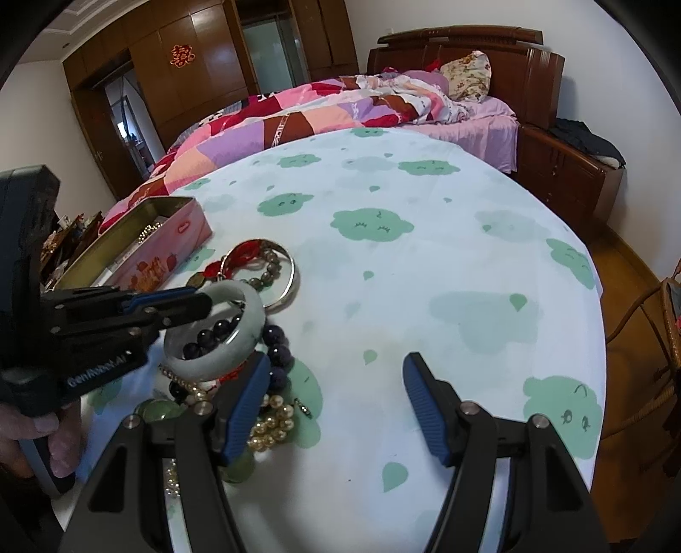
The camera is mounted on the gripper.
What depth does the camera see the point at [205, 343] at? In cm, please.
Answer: about 15.3 centimetres
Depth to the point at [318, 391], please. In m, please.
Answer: about 0.127 metres
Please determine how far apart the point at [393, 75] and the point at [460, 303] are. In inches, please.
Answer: about 80.6 inches
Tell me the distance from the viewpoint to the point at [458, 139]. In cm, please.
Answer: about 86.4 centimetres
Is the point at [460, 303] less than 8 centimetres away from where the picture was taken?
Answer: nope
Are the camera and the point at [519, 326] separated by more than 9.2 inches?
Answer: nope
